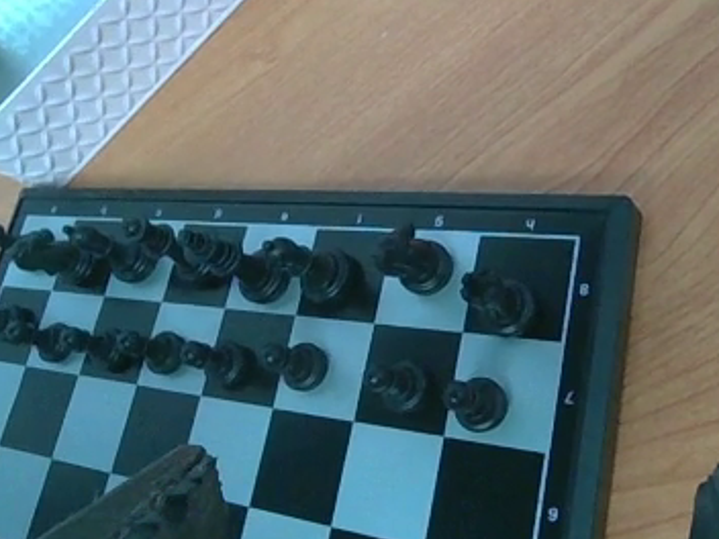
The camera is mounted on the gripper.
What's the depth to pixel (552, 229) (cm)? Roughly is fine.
approximately 24 centimetres

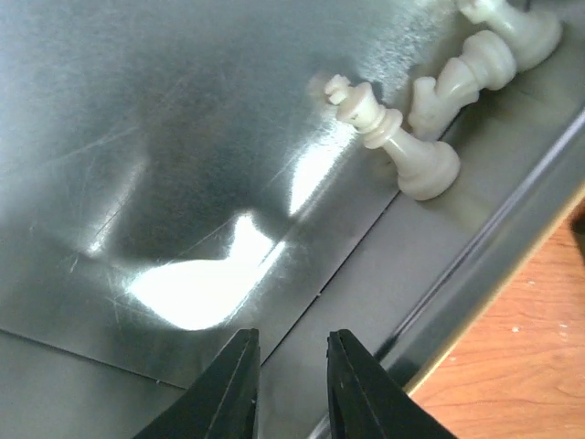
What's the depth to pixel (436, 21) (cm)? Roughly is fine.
approximately 12 centimetres

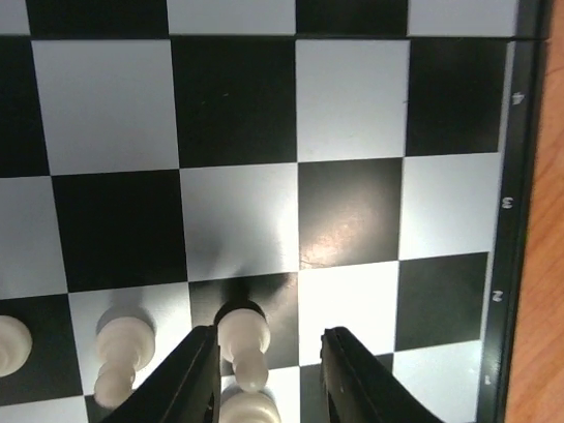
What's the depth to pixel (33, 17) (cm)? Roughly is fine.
approximately 9 centimetres

